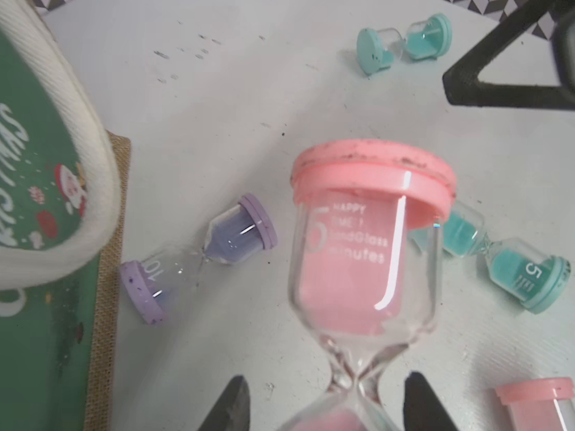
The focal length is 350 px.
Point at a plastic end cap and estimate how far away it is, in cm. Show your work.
Location: (372, 56)
Endpoints: (358, 35), (382, 70)
Apparent size = √((382 − 358)² + (70 − 35)²) = 42 px
Actual size ≈ 4.6 cm
Distance from the camera = focal length × actual size ÷ apparent size = 350 × 4.6 ÷ 42 = 38.3 cm
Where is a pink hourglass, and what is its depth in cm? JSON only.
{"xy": [372, 189], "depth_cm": 8.2}
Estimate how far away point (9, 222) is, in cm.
15.2
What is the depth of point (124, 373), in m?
0.233
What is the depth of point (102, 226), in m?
0.168
